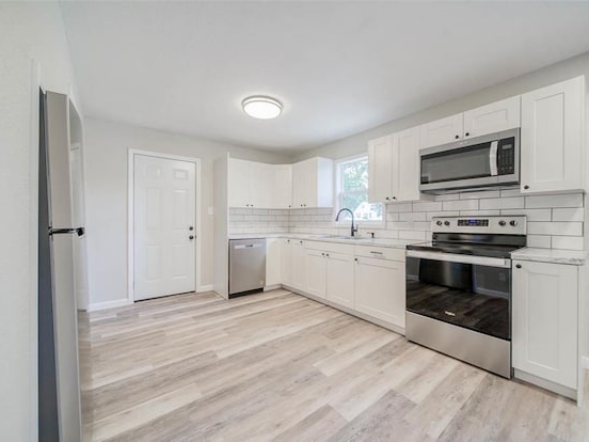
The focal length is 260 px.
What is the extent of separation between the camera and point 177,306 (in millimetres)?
3405

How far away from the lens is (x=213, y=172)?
4.20 metres

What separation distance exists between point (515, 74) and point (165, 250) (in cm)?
453

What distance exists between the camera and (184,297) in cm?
382

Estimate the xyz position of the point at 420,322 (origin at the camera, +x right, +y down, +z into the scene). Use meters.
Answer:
(1.17, 0.95, 2.40)

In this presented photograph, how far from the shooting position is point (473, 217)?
2.55 meters

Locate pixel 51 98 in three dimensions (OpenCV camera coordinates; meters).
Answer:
(-0.99, -0.50, 1.04)

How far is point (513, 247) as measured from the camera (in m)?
2.27

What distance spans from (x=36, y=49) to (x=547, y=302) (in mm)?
3179

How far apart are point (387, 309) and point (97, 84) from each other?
3672 mm

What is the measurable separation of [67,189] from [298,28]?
5.54ft

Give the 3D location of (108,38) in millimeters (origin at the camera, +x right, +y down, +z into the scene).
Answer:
(-1359, -1327, 1860)

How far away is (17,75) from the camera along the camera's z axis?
0.87m

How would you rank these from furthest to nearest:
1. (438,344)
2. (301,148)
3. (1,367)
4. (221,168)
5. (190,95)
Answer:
(301,148) → (221,168) → (190,95) → (438,344) → (1,367)

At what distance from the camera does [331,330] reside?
2.72 metres

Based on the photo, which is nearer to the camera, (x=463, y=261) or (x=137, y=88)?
(x=463, y=261)

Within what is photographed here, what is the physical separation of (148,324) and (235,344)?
117 cm

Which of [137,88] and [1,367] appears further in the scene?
[137,88]

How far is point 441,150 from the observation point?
249 centimetres

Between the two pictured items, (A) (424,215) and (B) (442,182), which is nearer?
(B) (442,182)

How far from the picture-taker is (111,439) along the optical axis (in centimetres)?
140

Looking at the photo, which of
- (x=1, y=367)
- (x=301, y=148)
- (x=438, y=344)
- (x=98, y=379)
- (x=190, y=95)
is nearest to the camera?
(x=1, y=367)

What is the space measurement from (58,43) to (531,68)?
3.56 meters
